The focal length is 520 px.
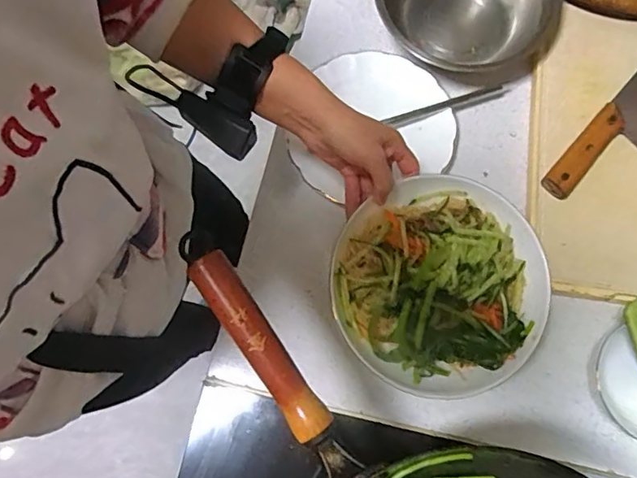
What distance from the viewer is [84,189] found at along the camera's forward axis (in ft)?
0.964

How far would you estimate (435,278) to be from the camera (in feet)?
1.439

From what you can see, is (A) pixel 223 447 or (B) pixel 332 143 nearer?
(B) pixel 332 143

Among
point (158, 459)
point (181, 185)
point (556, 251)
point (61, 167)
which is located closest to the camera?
point (61, 167)

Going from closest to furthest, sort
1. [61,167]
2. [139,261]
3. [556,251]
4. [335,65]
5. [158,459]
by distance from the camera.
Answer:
[61,167] → [139,261] → [556,251] → [335,65] → [158,459]

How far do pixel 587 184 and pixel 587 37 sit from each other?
0.189 metres

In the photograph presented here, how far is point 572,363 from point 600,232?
145 mm

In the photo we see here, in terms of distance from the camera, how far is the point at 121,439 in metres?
1.317

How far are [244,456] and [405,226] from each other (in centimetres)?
50.1

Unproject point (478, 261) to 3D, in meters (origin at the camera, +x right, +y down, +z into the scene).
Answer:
(0.138, 0.019, 0.440)

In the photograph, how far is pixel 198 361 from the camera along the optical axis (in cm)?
131.7

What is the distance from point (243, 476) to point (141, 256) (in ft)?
1.584

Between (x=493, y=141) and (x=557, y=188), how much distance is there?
0.100m

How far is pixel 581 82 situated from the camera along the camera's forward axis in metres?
0.587

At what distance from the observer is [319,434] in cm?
38.6

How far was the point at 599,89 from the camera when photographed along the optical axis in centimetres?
58.3

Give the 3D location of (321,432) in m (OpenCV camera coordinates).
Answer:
(0.002, 0.143, 0.384)

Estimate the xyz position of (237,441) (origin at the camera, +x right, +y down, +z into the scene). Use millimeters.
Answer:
(-122, 306, 793)

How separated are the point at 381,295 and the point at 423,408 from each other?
16.2 centimetres

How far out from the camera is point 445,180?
1.578 ft

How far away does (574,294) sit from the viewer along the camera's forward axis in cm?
54.4

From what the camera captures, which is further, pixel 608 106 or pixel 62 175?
pixel 608 106

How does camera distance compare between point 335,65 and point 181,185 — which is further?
point 335,65
